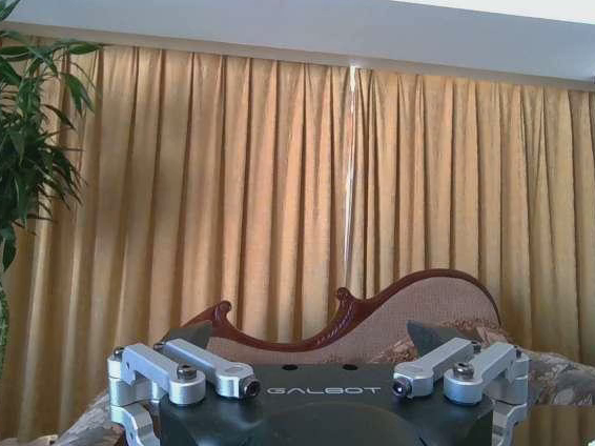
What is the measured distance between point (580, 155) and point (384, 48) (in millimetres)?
1636

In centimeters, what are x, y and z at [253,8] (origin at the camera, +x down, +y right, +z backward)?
(-101.3, -20.8, -197.4)

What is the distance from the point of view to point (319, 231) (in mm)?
2522

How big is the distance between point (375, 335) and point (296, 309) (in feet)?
2.25

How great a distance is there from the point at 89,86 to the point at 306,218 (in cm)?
149.6

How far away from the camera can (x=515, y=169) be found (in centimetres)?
281.3

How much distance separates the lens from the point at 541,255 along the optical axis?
9.128 feet

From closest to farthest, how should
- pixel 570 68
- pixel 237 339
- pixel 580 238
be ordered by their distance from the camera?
1. pixel 237 339
2. pixel 570 68
3. pixel 580 238

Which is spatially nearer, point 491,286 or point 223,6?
point 223,6

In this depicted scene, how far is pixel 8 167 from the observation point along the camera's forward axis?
1.63 metres

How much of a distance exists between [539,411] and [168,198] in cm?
213.8

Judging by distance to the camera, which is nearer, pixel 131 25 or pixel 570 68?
pixel 131 25

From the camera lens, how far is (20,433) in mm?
2186

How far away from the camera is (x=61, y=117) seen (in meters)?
1.95

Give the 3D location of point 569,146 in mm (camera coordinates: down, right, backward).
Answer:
(-523, 1865, -2876)

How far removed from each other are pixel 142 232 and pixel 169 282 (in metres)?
0.33

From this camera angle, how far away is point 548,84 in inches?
114.18

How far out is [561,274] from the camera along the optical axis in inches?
108.85

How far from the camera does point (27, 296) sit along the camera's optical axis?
7.422 feet

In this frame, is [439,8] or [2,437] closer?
[439,8]

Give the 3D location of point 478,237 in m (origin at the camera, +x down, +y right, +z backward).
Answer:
(0.094, 1.192, -2.744)

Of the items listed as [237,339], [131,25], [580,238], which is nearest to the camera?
[237,339]

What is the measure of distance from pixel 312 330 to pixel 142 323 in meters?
0.99
